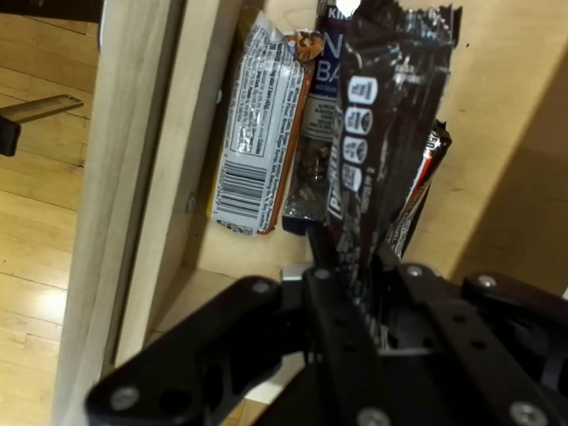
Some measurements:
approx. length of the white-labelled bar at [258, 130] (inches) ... 4.5
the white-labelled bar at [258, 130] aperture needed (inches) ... 1.5
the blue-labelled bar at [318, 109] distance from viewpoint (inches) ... 9.4
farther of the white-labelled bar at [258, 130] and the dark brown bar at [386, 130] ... white-labelled bar
